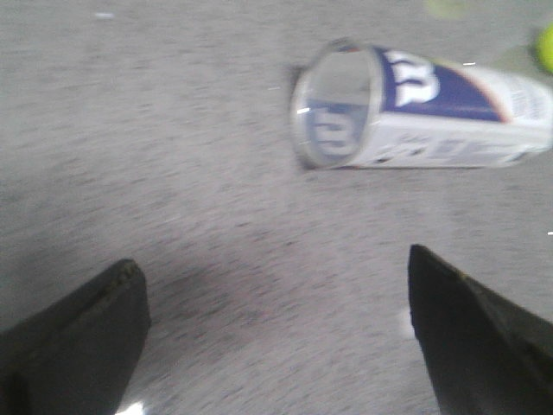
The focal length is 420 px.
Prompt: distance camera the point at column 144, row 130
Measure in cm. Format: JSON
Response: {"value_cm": 23.5}

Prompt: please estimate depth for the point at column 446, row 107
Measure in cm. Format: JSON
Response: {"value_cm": 24.1}

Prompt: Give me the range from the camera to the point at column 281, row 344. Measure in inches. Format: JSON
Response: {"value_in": 9.2}

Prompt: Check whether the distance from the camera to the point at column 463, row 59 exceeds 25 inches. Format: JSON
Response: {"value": false}

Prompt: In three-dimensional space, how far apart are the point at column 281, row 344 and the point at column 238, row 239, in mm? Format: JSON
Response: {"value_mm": 62}

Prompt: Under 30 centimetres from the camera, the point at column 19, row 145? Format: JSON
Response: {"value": true}

